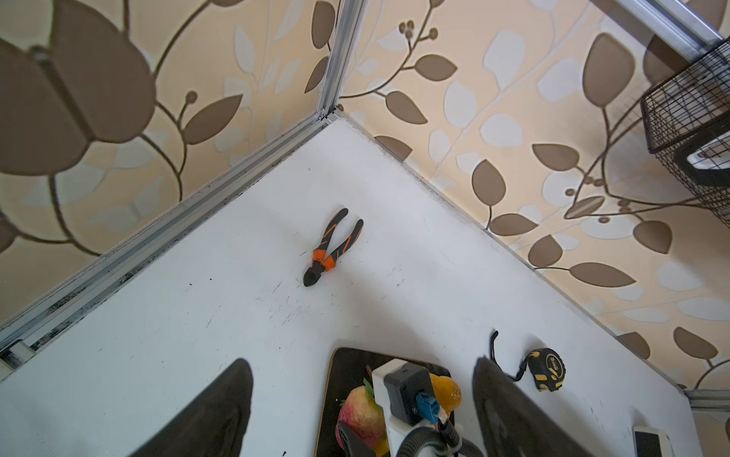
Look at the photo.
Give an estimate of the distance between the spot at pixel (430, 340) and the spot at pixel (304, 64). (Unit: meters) 0.547 m
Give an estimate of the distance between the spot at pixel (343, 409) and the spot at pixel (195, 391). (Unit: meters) 0.179 m
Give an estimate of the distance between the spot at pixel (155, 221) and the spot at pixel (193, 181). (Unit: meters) 0.083 m
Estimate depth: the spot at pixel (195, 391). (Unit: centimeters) 30.4 cm
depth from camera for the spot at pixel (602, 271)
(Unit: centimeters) 59.2 cm
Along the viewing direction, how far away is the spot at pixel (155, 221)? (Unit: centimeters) 41.1 cm
